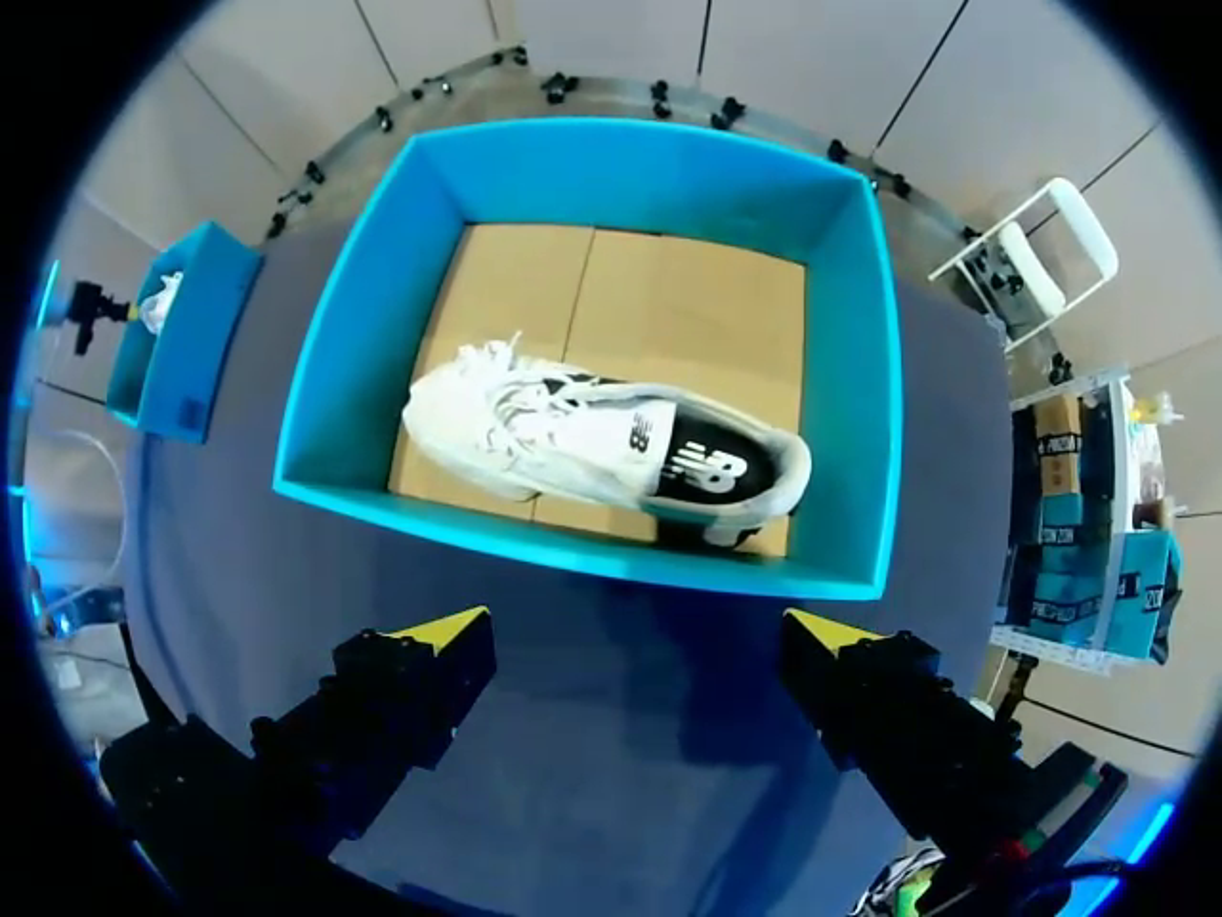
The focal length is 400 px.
Question: Tell me if the shoe at [520, 425] would slide into a 6 inches opening without touching the sides. (yes/no)
Answer: yes

Question: Between the shoe at [520, 425] and the teal shoebox at [638, 176], what's the distance?
Answer: ~8.9 inches

